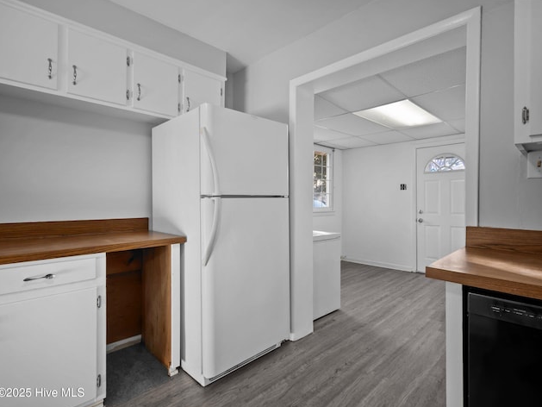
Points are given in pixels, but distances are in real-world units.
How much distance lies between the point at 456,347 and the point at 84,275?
1.80m

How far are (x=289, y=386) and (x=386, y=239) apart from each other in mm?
3998

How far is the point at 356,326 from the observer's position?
2.77 metres

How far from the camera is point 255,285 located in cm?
211

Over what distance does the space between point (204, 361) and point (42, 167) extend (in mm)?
1692

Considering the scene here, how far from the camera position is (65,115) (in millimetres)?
2121

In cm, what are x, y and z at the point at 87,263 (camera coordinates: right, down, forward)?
(-99, 32, 159)

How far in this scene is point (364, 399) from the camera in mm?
1750

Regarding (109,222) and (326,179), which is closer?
(109,222)

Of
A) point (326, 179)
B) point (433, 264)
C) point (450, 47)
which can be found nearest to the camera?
point (433, 264)

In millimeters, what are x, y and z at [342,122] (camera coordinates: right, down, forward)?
(954, -1077, 3967)

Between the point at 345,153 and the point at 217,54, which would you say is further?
the point at 345,153

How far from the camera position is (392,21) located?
1924 mm

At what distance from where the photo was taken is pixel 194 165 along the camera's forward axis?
6.38ft

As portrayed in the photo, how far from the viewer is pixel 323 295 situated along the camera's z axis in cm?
301

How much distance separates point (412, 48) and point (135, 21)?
1933 millimetres

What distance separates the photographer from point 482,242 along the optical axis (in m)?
1.57

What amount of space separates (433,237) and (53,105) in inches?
202

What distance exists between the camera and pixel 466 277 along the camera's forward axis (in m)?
1.06

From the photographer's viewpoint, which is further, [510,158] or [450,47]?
[450,47]

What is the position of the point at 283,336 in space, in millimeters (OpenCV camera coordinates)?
(101, 1053, 2345)

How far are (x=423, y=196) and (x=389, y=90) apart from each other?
2.68 m

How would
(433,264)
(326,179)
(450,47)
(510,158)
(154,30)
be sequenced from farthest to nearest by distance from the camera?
(326,179)
(154,30)
(450,47)
(510,158)
(433,264)
